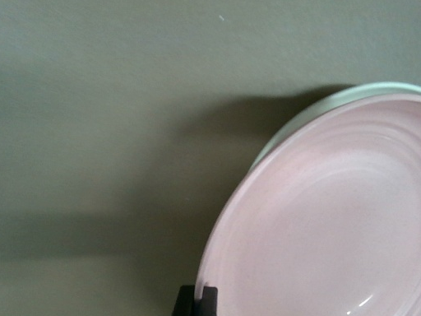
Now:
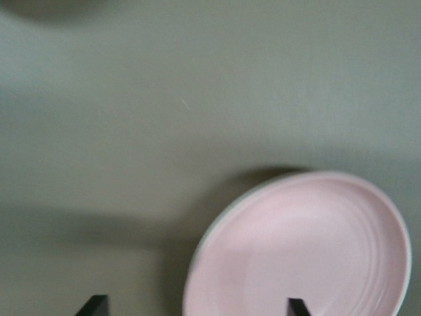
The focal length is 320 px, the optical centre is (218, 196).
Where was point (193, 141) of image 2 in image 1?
[236, 68]
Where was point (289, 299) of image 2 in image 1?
on the gripper
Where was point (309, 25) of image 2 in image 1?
out of view
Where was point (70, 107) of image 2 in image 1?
[92, 39]
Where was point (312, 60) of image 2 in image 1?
out of view
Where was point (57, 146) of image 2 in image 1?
[84, 89]
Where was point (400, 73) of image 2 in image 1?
out of view
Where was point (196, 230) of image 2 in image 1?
[246, 173]
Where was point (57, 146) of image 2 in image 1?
[84, 88]
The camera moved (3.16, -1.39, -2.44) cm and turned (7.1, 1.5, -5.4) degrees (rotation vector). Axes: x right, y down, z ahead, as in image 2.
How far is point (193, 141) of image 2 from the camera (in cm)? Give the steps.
Same point in image 1: (236, 68)
Lens distortion: small
Corrected for the turn = (236, 68) rotated by (-7.1, -1.5, 5.4) degrees = (237, 114)
Parallax in x = 237 - 193 = 44 px
Pixels from centre = 237 - 218 = 19 px
Depth = (focal length · move right - pixels from centre · move ahead) / parallax = (320 · 3.16 - 19 · (-2.44)) / 44 = (1011.2 - (-46.36)) / 44 = 1057.56 / 44 = 24.0 cm
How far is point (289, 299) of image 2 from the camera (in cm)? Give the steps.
Same point in image 1: it moves with the camera, so can't triangulate
Depth ≈ 14.7 cm
